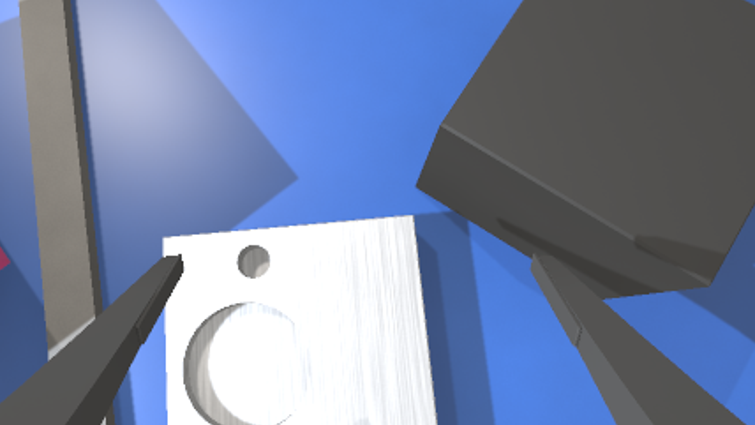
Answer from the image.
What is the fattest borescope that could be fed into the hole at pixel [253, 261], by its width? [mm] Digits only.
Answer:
12
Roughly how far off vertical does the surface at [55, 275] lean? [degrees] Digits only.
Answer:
90
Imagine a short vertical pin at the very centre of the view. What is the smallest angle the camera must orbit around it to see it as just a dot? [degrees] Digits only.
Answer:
13
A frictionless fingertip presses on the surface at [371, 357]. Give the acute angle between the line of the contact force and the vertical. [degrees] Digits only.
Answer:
0
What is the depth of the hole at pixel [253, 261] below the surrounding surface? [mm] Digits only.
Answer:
9
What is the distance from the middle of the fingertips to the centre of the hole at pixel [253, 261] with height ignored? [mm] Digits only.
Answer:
37
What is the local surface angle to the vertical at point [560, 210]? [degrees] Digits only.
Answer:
0
